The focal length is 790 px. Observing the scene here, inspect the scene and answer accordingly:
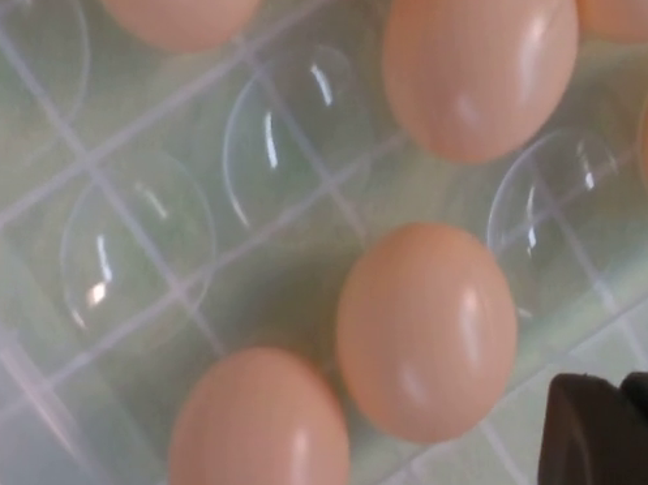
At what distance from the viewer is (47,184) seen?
0.639 ft

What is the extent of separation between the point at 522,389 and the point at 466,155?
8.0 cm

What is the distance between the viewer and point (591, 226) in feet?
0.712

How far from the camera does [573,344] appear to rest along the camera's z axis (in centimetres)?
22.0

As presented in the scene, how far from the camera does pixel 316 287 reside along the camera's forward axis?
20.6 centimetres

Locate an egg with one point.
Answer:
(427, 330)

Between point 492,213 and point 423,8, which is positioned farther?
point 492,213

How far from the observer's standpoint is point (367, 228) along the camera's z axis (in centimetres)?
20.6

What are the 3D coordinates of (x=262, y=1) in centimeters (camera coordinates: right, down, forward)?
(-1.5, -5.9, 19.8)

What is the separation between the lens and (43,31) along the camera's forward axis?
0.628ft

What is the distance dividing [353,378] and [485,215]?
6.1 centimetres

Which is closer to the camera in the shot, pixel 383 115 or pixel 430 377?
pixel 430 377

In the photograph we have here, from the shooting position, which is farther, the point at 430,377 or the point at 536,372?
the point at 536,372

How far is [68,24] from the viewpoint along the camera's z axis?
7.57 inches

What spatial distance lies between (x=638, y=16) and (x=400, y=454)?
0.413 feet

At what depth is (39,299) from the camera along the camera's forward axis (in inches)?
7.82

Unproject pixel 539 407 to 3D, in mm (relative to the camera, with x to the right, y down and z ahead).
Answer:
(60, 46, 223)

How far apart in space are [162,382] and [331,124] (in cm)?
7.9
